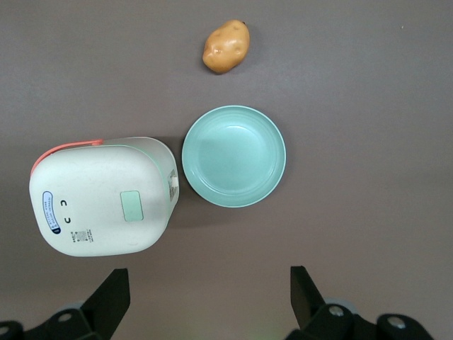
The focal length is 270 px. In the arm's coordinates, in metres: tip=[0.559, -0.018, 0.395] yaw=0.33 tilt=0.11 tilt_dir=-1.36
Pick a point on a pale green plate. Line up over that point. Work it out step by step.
Pale green plate: pixel (233, 156)
Going straight down, the gripper lands at: (228, 150)
Error right in the picture ≈ 0.010 m
Error up in the picture ≈ -0.011 m
Picture right, in the arm's axes = (cos(yaw), sin(yaw)) = (cos(0.33), sin(0.33)) = (0.946, 0.324)
Picture up, in the arm's axes = (-sin(yaw), cos(yaw)) = (-0.324, 0.946)
Move = error right × picture right + error up × picture up = 0.010 × (0.946, 0.324) + (-0.011) × (-0.324, 0.946) = (0.013, -0.007) m
Goal = tip + move = (0.559, -0.018) + (0.013, -0.007) = (0.572, -0.025) m
Distance to move = √(0.013² + (-0.007)²) = 0.015 m
Lined up before moving (within 0.02 m)? 0.015 < 0.02, so yes
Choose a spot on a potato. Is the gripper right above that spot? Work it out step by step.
Potato: pixel (227, 47)
Going straight down, the gripper lands at: (228, 150)
Error right in the picture ≈ 0.003 m
Error up in the picture ≈ 0.182 m
Picture right, in the arm's axes = (cos(yaw), sin(yaw)) = (cos(0.33), sin(0.33)) = (0.946, 0.324)
Picture up, in the arm's axes = (-sin(yaw), cos(yaw)) = (-0.324, 0.946)
Move = error right × picture right + error up × picture up = 0.003 × (0.946, 0.324) + 0.182 × (-0.324, 0.946) = (-0.056, 0.173) m
Goal = tip + move = (0.559, -0.018) + (-0.056, 0.173) = (0.503, 0.155) m
Distance to move = √((-0.056)² + 0.173²) = 0.182 m
Lined up (within 0.02 m)? 0.182 ≥ 0.02, so no
